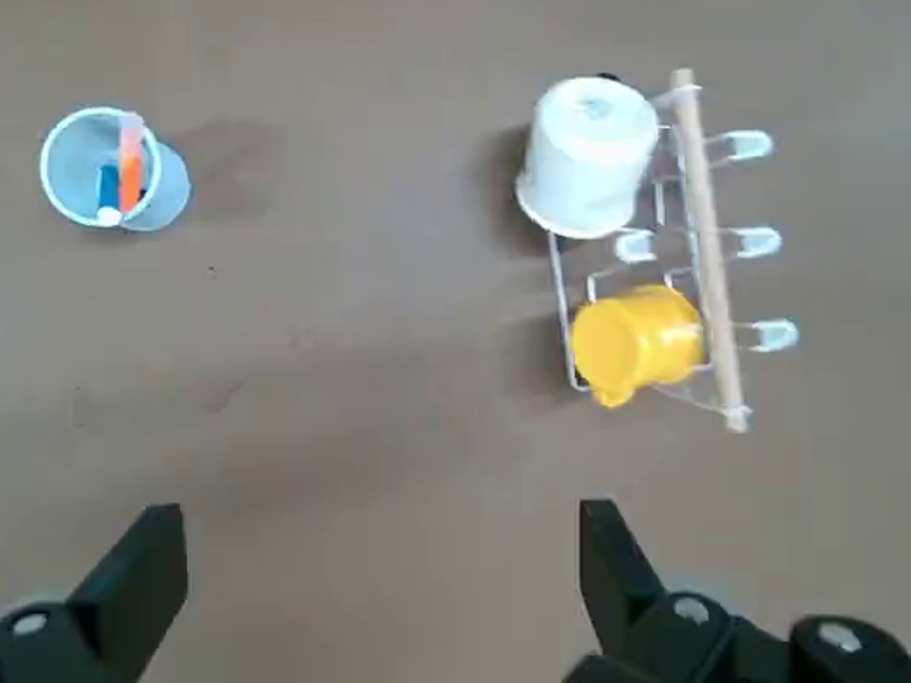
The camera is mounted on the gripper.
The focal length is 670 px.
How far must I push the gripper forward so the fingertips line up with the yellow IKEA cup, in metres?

0.30m.

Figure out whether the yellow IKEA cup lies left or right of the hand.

Right.

